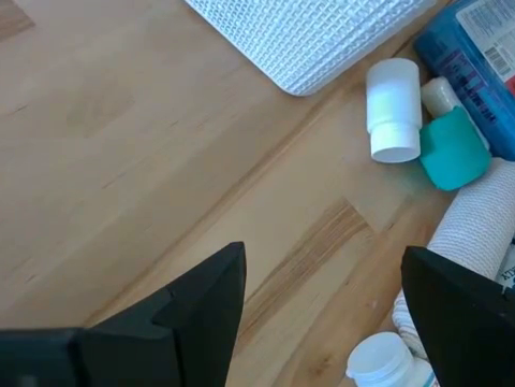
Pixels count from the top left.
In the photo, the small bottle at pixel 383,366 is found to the right of the gripper.
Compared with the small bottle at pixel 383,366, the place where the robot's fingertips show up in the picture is higher.
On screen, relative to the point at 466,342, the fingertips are higher.
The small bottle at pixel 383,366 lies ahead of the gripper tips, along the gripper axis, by 7.3 centimeters.
